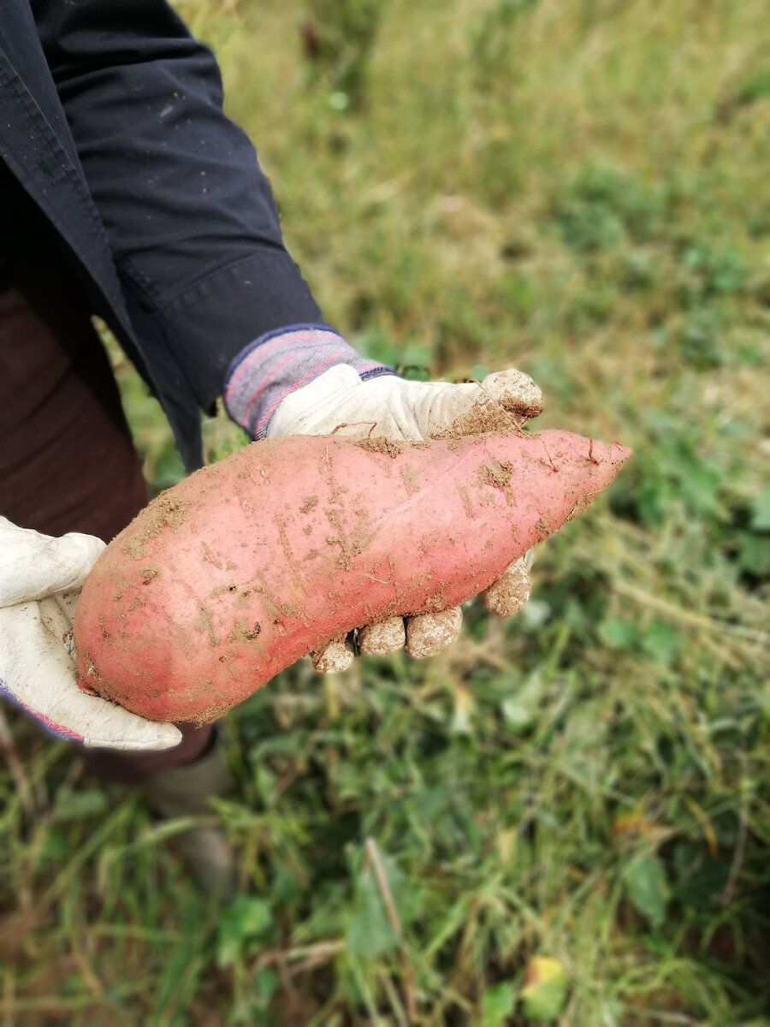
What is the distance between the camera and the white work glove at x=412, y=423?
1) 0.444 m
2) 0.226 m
1
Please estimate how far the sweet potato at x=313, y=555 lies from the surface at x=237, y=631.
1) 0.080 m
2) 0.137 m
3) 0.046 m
3
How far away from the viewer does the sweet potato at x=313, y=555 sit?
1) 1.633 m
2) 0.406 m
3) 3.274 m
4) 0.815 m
2
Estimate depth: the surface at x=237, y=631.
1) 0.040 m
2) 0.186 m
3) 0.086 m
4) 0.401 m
4
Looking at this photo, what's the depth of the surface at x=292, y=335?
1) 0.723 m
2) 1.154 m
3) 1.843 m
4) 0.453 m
4
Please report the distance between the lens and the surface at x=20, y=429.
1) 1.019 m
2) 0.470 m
2
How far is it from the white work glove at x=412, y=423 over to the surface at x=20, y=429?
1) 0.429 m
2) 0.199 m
2
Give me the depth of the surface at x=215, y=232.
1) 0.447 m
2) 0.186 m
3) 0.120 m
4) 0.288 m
1
